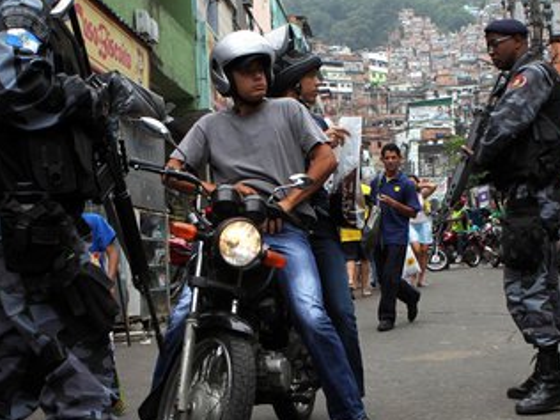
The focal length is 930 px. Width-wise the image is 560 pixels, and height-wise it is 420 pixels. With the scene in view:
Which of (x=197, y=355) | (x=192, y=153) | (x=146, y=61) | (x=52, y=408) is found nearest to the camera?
(x=52, y=408)

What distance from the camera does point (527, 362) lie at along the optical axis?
626 centimetres

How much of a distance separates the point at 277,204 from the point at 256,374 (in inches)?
28.9

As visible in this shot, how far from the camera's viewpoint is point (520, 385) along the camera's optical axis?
5162 millimetres

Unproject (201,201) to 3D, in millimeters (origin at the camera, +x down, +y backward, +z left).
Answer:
(-41, -4276, 361)

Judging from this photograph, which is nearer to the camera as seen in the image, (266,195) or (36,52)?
(36,52)

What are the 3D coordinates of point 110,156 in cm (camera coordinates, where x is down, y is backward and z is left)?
(-17, -291, 53)

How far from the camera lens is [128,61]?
534 inches

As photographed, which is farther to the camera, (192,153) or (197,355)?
(192,153)

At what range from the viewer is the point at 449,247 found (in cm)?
2357

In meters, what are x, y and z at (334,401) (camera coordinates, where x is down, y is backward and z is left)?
(0.81, -3.93, -0.23)

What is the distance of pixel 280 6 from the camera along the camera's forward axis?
40330 millimetres

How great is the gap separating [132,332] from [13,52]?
783 centimetres

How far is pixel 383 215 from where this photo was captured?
10046mm

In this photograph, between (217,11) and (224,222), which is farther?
(217,11)

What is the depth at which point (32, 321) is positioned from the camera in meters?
2.70

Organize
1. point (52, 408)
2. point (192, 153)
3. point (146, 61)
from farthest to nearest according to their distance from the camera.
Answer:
1. point (146, 61)
2. point (192, 153)
3. point (52, 408)

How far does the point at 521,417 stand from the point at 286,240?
60.7 inches

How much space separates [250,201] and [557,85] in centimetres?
204

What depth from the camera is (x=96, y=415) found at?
2660mm

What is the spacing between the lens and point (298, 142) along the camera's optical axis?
13.7ft

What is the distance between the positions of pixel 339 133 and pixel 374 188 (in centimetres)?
590

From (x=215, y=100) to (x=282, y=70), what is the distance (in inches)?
704
